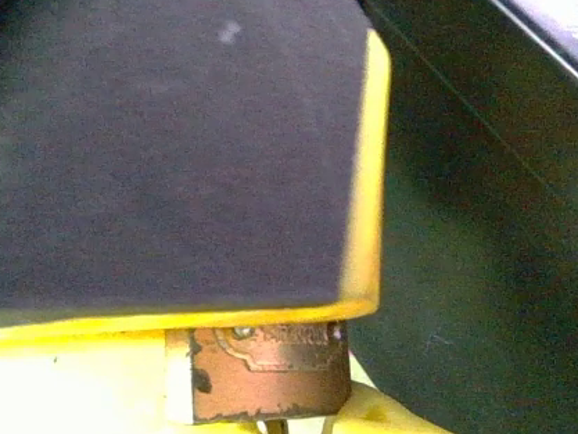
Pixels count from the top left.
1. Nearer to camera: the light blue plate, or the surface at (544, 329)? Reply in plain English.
I can't see the light blue plate here.
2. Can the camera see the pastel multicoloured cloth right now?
No.
